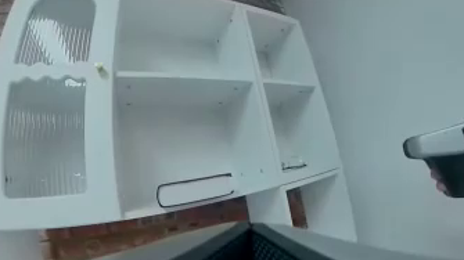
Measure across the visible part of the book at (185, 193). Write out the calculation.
Real size ≈ 16.0 cm
Edges: (157, 198), (233, 185)
Apparent size = √((233 - 157)² + (198 - 185)²) = 77 px
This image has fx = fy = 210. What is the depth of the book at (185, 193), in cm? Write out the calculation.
Depth = focal length · real size / apparent size = 210 · 16.0 / 77 = 43.6 cm
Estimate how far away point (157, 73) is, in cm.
48.7
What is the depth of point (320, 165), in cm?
74.8
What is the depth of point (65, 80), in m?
0.365
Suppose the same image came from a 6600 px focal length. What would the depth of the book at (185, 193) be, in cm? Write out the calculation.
Depth = focal length · real size / apparent size = 6600 · 16.0 / 77 = 1371.4 cm
